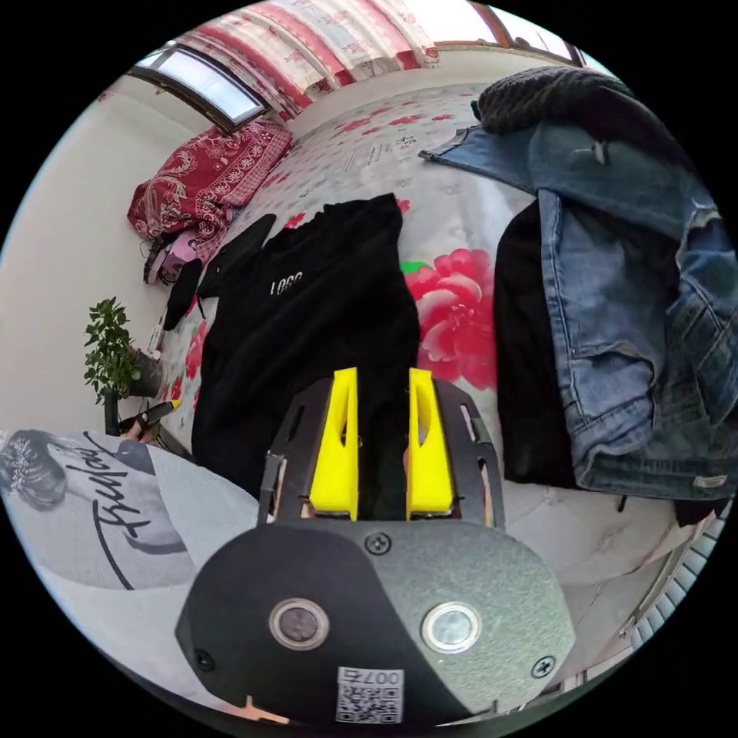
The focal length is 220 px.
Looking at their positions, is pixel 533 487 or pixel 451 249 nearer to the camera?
pixel 533 487

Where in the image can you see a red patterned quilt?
[204,181]

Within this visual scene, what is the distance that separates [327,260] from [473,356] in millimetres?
282

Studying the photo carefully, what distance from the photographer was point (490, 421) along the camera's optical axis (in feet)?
0.659

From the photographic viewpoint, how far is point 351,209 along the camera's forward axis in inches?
14.12

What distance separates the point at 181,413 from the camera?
0.533 meters

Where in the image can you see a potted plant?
(115, 354)

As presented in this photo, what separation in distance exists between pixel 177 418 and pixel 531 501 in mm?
886

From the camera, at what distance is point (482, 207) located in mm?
261

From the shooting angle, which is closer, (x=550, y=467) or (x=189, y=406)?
(x=550, y=467)

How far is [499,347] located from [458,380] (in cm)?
5.6

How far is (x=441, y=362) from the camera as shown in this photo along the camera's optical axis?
0.238 m

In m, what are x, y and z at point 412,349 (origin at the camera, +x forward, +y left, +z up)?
(0.250, -0.050, 0.033)

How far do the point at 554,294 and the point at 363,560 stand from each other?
25.8 centimetres

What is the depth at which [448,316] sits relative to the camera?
24.7 cm

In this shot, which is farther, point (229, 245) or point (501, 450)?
point (229, 245)

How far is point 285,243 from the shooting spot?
0.443m

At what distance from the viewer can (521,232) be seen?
21.0 centimetres

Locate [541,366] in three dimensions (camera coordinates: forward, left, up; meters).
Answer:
(0.167, -0.163, 0.011)
